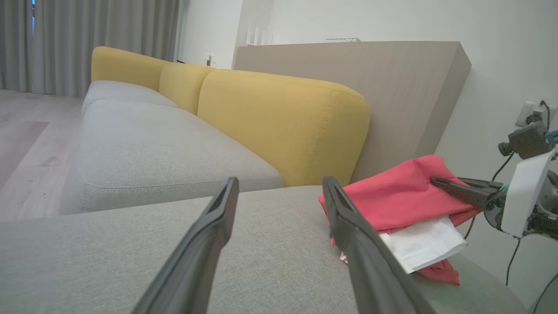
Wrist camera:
Work out which of the garment at (x=392, y=196) and the pale grey seat cushion at (x=152, y=148) is closer to the camera.
(A) the garment (B) the pale grey seat cushion
(A) the garment

Quick one: depth of the spot at pixel (x=375, y=190)?
(A) 234 millimetres (B) 339 millimetres
(B) 339 millimetres

In this picture, how far from the camera is the spot at pixel (x=55, y=224)?
(A) 41 millimetres (B) 246 millimetres (C) 75 millimetres (D) 136 millimetres
(B) 246 millimetres

is the camera less than 190 millimetres away from the spot at pixel (x=486, y=300)
(A) Yes (B) No
(B) No

